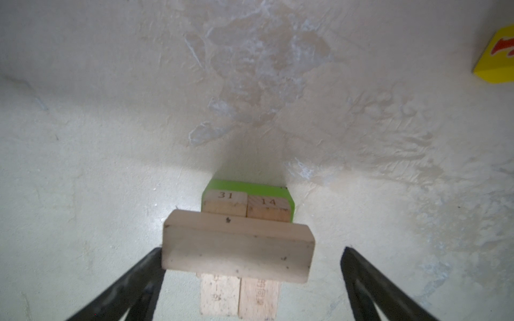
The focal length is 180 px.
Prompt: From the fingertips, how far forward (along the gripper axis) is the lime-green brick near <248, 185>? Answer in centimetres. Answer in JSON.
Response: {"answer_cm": 5.2}

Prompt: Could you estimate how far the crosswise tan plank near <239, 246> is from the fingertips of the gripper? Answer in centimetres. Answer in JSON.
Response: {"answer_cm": 1.2}

